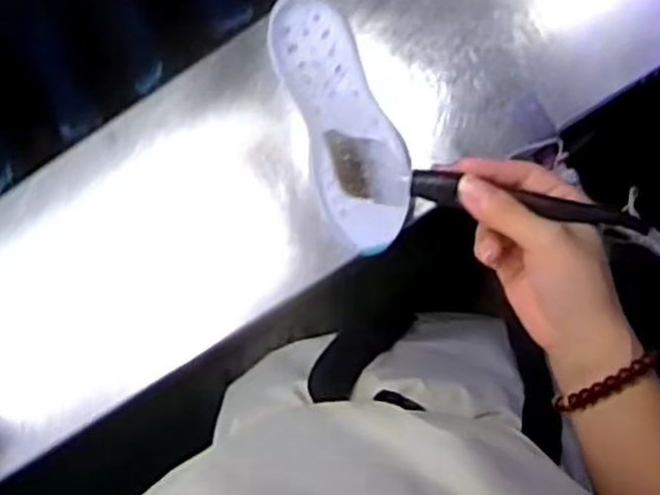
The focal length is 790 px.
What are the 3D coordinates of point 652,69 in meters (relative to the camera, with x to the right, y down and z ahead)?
(0.285, -0.157, 0.694)

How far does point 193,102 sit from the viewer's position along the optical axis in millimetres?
747

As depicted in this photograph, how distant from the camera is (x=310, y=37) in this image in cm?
71.1

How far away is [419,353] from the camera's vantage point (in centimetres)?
58.2

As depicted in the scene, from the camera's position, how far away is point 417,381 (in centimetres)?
50.7

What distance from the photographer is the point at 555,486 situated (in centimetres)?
34.2

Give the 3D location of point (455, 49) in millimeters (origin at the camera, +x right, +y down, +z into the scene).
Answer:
(115, -182, 724)

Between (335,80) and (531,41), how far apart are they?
0.182 metres

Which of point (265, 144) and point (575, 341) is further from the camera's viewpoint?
point (265, 144)

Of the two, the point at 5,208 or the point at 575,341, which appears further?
the point at 5,208

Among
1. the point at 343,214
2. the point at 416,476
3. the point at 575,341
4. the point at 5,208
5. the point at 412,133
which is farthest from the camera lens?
the point at 412,133

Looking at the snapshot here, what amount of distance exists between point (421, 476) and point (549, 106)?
18.39 inches

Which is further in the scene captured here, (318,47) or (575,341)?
(318,47)

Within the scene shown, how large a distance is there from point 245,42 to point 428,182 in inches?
14.63

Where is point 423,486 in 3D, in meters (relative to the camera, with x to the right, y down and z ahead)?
(0.038, 0.096, 0.318)

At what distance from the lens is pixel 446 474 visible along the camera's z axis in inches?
12.86

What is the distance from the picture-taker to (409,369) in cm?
53.6

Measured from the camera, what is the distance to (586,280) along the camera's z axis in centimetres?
40.5

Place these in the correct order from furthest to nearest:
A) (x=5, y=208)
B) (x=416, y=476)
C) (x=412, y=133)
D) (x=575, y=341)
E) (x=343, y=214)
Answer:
(x=412, y=133) > (x=5, y=208) > (x=343, y=214) > (x=575, y=341) > (x=416, y=476)

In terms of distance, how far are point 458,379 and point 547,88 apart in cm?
31.6

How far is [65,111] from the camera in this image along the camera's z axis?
32.00 inches

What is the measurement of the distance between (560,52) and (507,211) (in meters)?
0.358

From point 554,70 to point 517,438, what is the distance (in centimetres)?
41.9
